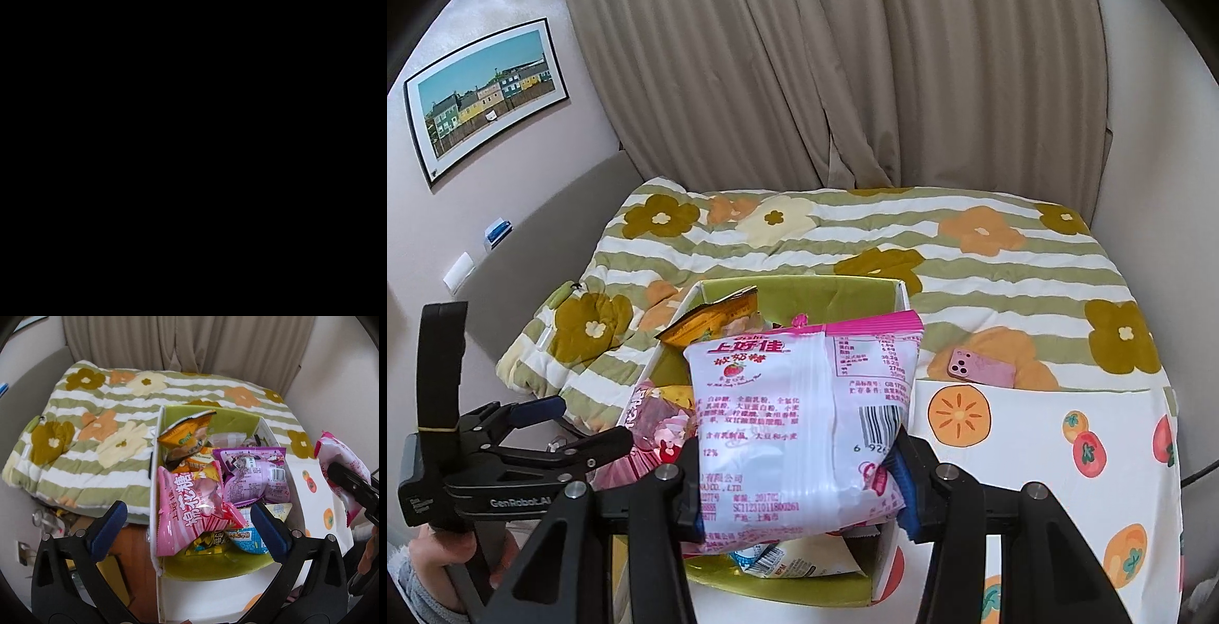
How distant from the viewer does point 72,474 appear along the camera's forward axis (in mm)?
464

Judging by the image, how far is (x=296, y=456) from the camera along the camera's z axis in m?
0.683

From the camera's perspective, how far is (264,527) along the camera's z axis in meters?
0.084

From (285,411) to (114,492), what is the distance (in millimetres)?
1258

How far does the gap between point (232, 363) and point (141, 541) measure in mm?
1542

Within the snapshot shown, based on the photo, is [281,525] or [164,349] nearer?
[281,525]

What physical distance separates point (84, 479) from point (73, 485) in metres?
0.052

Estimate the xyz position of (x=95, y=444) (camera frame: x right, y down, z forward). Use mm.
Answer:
(-428, -80, 565)

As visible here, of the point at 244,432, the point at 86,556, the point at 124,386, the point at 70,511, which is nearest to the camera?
the point at 86,556

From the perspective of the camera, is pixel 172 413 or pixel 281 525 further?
pixel 172 413

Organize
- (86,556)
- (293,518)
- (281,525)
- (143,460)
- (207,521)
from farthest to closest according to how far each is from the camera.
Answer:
(143,460)
(293,518)
(207,521)
(281,525)
(86,556)

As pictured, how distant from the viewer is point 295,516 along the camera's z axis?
20.6cm

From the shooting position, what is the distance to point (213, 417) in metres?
0.321

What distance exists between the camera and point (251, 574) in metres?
0.226

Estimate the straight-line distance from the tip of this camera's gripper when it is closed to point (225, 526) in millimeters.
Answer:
71

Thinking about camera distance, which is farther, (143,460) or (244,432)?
(143,460)

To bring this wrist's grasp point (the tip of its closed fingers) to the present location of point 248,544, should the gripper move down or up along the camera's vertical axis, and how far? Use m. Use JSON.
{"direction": "down", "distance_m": 0.085}

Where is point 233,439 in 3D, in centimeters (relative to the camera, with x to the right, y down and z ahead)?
(10.0, -5.1, 31.4)

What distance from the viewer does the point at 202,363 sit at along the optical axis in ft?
3.340

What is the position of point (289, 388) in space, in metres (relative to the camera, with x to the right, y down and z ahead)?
(1.032, -0.759, 1.091)

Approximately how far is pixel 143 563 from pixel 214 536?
0.761 m

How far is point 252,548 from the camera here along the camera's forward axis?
172 millimetres

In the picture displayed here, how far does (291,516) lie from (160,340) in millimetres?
1256

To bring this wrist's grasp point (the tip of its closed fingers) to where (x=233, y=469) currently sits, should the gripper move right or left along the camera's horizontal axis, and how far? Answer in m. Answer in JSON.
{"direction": "right", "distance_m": 0.066}

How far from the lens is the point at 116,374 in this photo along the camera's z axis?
854 mm

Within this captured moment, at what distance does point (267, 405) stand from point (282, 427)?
245 millimetres

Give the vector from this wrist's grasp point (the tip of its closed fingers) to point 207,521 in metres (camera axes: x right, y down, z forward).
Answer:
(0.021, 0.033, 0.028)
